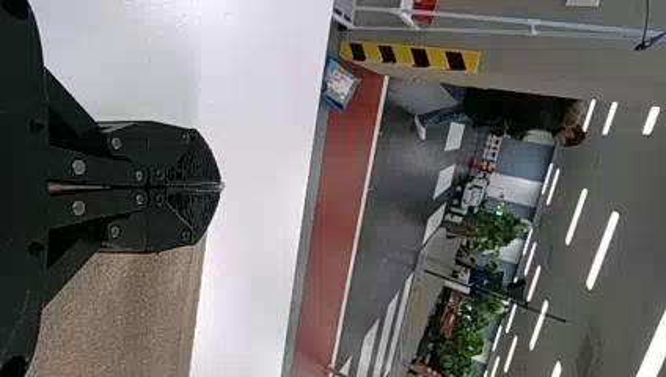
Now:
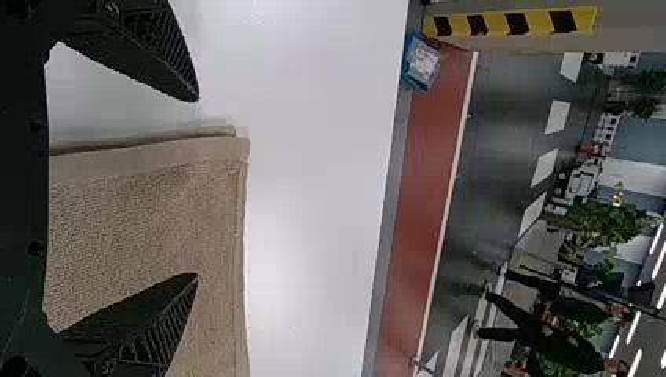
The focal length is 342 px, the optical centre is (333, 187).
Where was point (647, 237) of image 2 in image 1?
[521, 241]
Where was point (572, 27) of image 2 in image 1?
[462, 67]
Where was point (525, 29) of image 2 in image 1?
[426, 63]
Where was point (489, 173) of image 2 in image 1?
[397, 186]
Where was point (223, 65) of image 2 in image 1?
[158, 118]
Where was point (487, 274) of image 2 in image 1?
[396, 278]
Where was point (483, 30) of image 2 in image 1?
[392, 60]
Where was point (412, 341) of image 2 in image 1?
[327, 348]
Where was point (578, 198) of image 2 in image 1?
[471, 208]
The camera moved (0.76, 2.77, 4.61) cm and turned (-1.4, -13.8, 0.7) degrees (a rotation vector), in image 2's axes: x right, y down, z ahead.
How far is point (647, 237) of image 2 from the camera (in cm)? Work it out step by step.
Same point in image 1: (521, 241)
Lens distortion: small
With the camera's turn undone = (521, 241) rotated by (1.4, 13.8, -0.7) degrees = (647, 239)
Parallax in y = 239 - 237 = 2 px, too small to triangulate
Depth by eye: about 1022.7 cm
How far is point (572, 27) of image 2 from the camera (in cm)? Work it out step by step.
Same point in image 1: (462, 67)
Lens distortion: small
With the camera's turn undone = (462, 67) rotated by (1.4, 13.8, -0.7) degrees = (568, 38)
Parallax in y = 38 - 27 = 11 px
Pixels from centre = 38 - 187 = -149 px
Depth = (focal length * move down - pixels from centre * move ahead) / parallax = (342 * 2.77 - (-149) * 4.61) / 11 = (947.34 - (-686.89)) / 11 = 1634.23 / 11 = 148.6 cm
